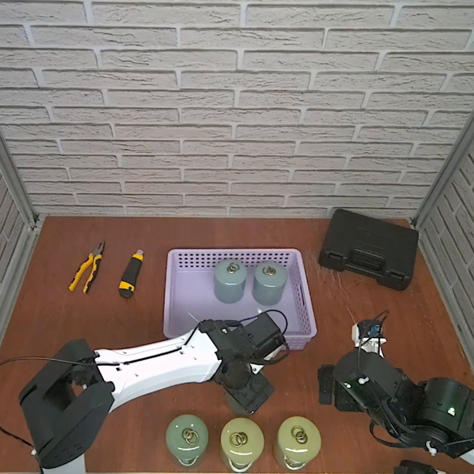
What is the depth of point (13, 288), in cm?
110.3
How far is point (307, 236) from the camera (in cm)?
119.9
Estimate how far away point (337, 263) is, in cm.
107.7
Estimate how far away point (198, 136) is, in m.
1.061
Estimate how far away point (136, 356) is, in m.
0.509
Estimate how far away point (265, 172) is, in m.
1.140
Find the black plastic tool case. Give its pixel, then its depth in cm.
(386, 250), 108.6 cm
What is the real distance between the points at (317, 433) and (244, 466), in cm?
15.4
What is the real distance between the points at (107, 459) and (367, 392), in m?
0.540
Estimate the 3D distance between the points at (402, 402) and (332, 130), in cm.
72.9
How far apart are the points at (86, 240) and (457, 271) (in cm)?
102.7
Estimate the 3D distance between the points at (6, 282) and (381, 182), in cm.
109.3
